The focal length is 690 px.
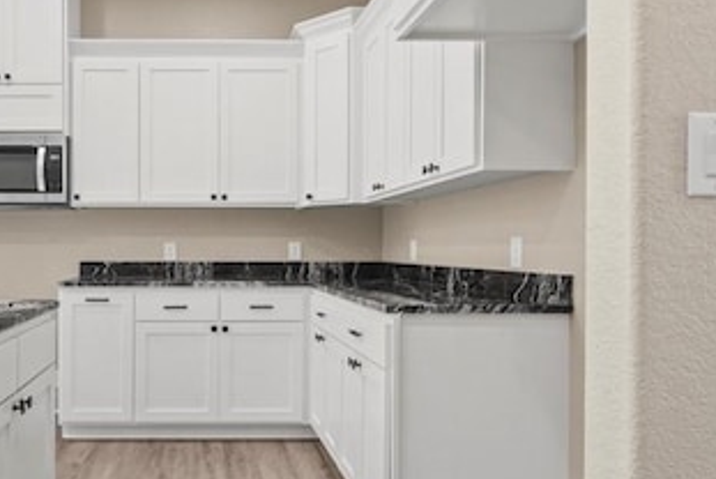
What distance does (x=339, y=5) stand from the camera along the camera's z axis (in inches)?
185

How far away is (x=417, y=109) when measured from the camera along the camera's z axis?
10.1 ft

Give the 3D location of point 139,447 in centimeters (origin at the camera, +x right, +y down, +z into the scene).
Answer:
(-123, 118, 370)

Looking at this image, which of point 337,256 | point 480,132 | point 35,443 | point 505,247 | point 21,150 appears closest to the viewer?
point 35,443

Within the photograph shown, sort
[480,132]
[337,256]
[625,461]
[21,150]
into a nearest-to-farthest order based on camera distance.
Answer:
[625,461]
[480,132]
[21,150]
[337,256]

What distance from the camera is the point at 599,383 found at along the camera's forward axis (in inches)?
46.3

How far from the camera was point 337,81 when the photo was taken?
4.06 m

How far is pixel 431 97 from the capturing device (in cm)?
293

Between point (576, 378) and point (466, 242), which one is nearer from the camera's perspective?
point (576, 378)

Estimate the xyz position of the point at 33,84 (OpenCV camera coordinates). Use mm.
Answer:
(-1945, -939, 3880)

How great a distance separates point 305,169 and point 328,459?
171 centimetres

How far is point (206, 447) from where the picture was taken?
3789 millimetres

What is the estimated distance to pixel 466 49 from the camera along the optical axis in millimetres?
2606

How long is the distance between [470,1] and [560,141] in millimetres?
723

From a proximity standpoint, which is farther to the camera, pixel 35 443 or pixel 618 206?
pixel 35 443

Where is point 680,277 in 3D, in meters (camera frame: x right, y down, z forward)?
(0.45, 0.06, 1.12)

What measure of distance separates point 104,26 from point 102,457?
9.10 feet

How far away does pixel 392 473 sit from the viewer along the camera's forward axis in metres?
2.41

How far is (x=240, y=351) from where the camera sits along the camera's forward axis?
3.96 m

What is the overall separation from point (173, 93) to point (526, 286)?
244 centimetres

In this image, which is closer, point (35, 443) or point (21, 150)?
point (35, 443)

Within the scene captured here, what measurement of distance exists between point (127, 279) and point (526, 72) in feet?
9.16

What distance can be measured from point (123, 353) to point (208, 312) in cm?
55
